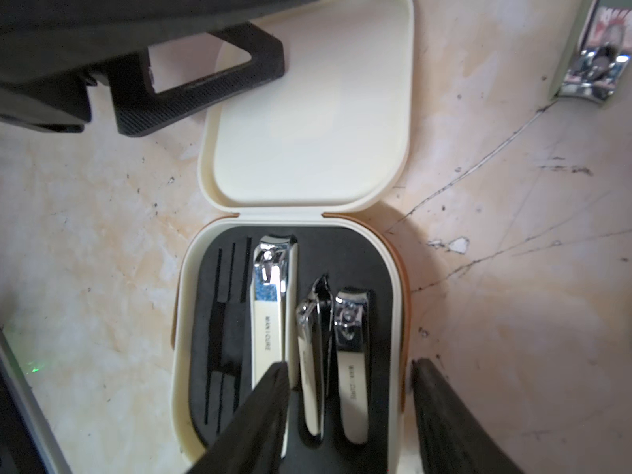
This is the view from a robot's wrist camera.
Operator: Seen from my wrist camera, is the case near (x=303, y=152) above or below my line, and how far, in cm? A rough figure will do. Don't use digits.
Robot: Six centimetres up.
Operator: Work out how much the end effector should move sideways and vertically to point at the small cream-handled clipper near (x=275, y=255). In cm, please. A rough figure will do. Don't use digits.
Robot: Three centimetres to the left; three centimetres up.
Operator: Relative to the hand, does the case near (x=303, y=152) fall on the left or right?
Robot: Left.
